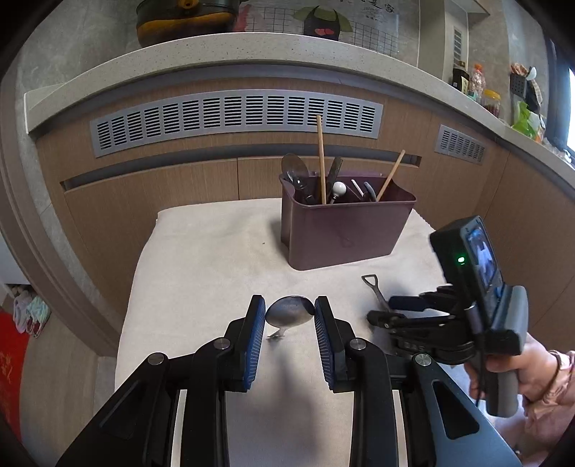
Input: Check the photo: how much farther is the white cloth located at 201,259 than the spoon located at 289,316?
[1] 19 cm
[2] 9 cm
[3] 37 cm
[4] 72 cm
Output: [1] 19 cm
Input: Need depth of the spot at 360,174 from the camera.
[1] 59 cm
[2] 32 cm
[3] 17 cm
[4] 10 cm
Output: [2] 32 cm
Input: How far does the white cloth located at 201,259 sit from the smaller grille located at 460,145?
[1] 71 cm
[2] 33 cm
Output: [1] 71 cm
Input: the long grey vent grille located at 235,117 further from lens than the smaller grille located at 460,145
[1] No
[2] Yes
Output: [1] No
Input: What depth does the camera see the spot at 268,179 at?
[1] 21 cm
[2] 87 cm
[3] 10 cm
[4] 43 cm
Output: [4] 43 cm
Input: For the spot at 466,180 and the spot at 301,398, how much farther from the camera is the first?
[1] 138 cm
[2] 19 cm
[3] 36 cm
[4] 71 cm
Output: [3] 36 cm
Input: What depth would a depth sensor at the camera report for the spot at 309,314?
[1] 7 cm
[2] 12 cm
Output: [2] 12 cm
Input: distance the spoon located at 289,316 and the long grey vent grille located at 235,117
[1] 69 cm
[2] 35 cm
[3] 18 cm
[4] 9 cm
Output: [2] 35 cm
